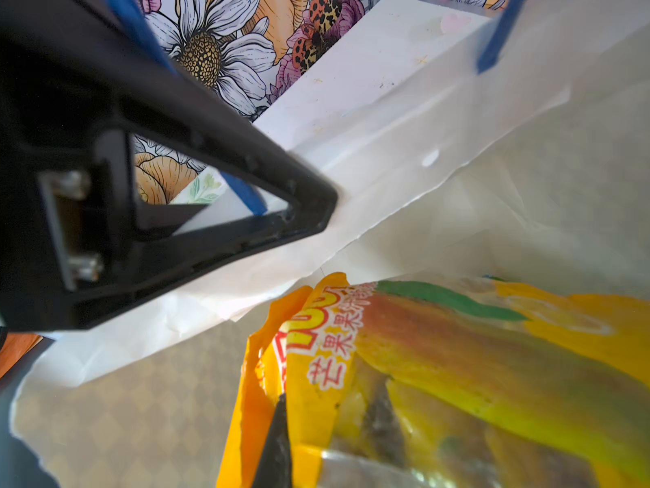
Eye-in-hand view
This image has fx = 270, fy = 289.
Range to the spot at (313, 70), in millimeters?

About 609 millimeters

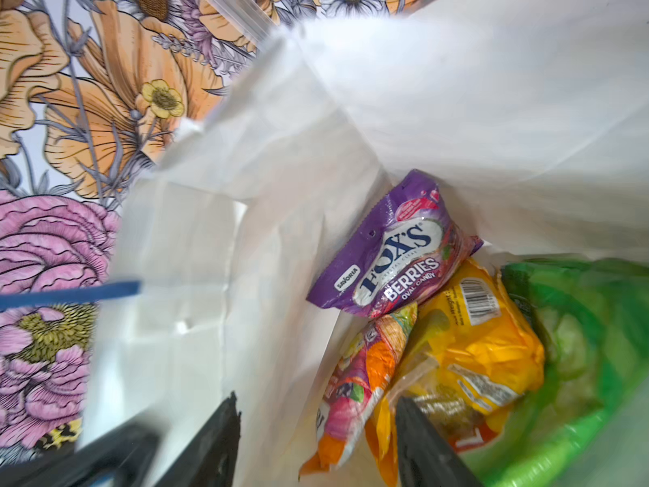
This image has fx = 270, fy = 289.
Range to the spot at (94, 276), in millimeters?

About 412 millimeters

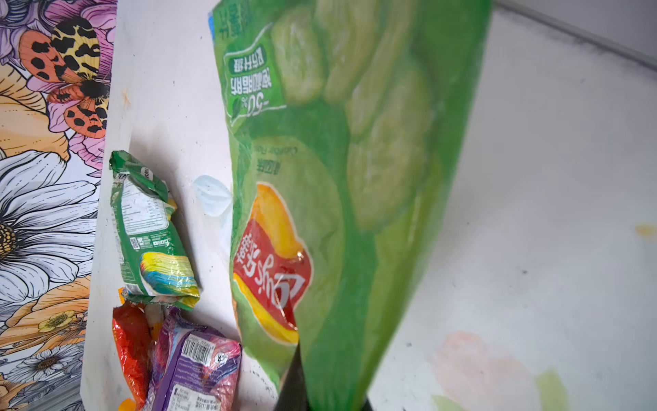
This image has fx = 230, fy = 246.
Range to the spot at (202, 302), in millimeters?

About 246 millimeters

